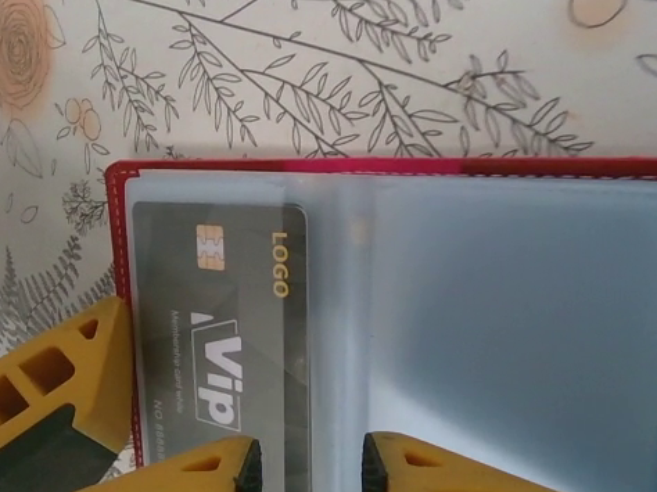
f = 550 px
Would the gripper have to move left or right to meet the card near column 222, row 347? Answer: left
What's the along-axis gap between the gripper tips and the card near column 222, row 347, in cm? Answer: roughly 4.7cm
